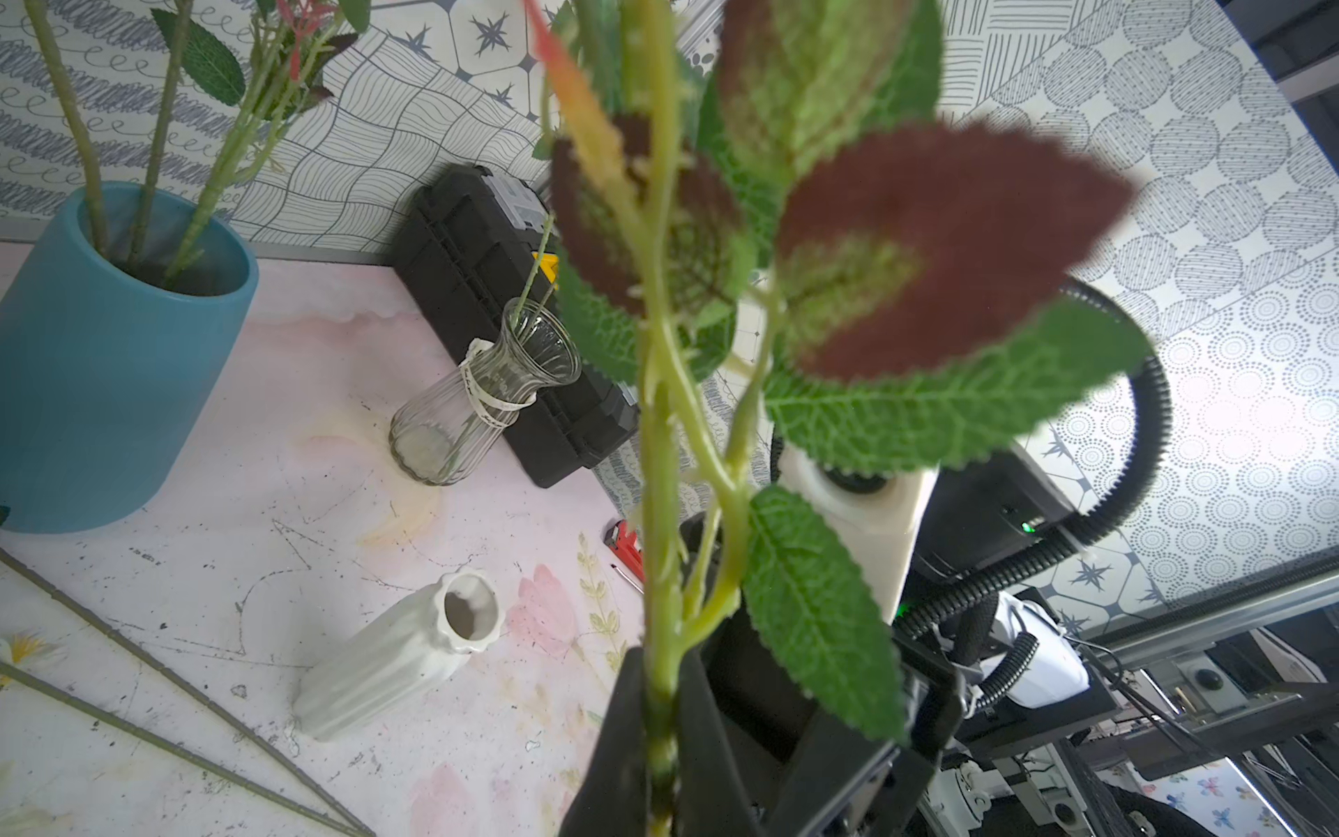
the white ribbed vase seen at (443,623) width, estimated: 2 inches
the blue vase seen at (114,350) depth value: 9 inches
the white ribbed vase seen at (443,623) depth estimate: 11 inches
